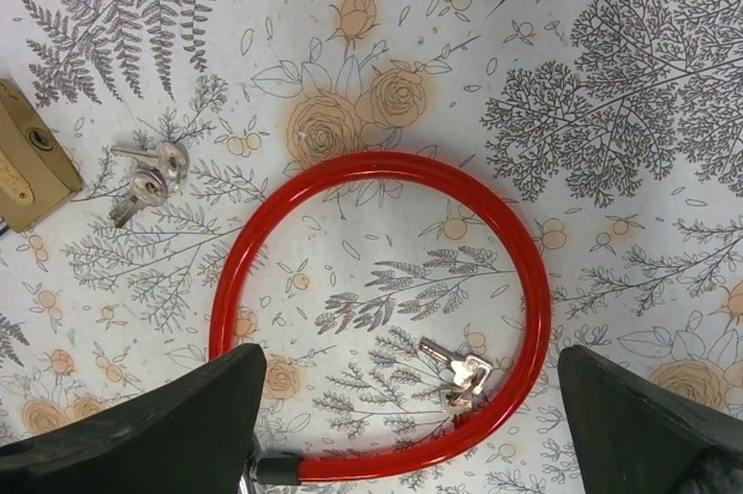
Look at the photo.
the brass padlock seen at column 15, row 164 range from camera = 27.4 centimetres
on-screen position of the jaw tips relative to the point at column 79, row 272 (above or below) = below
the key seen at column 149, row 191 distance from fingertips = 20.7 centimetres
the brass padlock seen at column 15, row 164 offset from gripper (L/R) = 21.3 centimetres left
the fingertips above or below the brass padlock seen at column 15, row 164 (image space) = below
